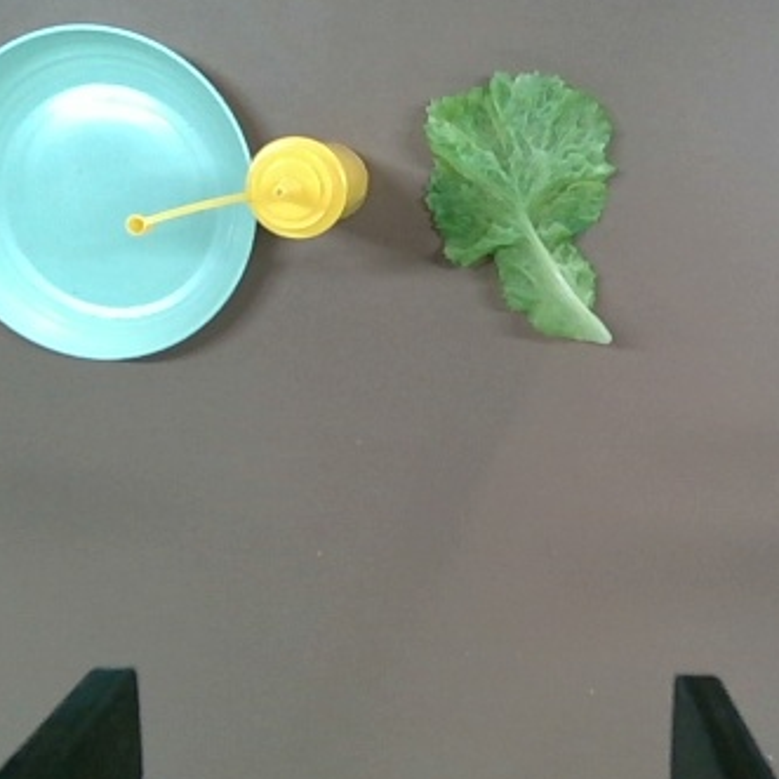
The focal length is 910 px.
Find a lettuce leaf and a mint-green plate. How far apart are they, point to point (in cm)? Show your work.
Lettuce leaf: pixel (518, 184), depth ≈ 54.3 cm
Mint-green plate: pixel (83, 125), depth ≈ 55.6 cm
Offset across the image ≈ 26.9 cm
Depth offset = 55.6 − 54.3 = 1.3 cm
Total distance = √(offset across the image² + depth offset²) = √(26.9² + 1.3²) = 26.9 cm
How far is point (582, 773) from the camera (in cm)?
64.1
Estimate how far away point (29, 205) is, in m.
0.566
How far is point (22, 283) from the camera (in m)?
0.571
